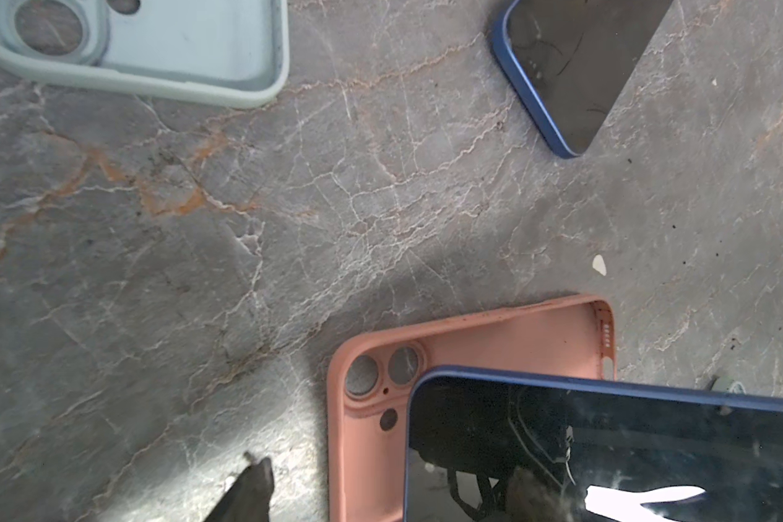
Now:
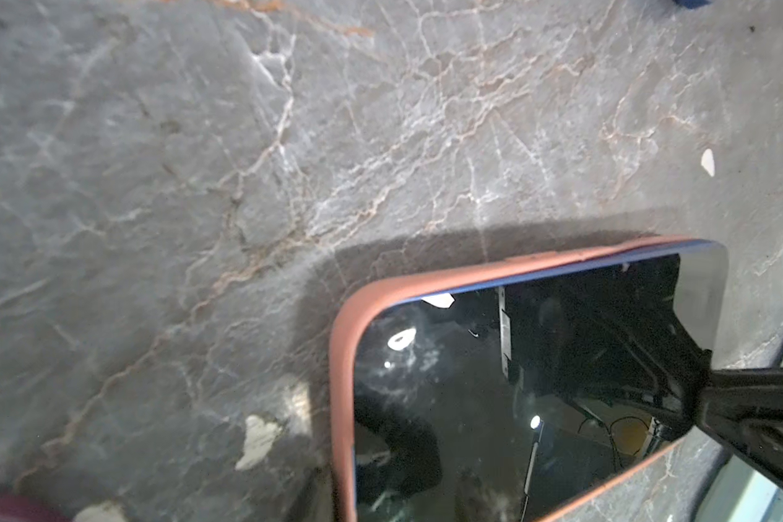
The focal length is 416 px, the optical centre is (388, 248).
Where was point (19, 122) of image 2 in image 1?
[95, 296]
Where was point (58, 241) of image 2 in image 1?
[111, 365]
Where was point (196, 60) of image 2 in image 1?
[201, 246]
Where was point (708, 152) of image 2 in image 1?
[598, 257]
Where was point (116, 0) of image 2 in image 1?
[154, 218]
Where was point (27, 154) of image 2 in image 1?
[98, 314]
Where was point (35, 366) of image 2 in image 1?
[92, 446]
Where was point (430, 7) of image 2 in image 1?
[358, 189]
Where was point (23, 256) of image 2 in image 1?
[90, 376]
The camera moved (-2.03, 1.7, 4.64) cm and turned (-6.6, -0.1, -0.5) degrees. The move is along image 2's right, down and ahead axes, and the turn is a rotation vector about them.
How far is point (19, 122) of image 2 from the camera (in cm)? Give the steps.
In image 1: (95, 296)
Lens distortion: small, but non-square pixels can throw off triangulation
Depth ≈ 6.6 cm
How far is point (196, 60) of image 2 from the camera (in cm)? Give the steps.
In image 1: (201, 246)
Lens distortion: small, but non-square pixels can throw off triangulation
Depth ≈ 7.7 cm
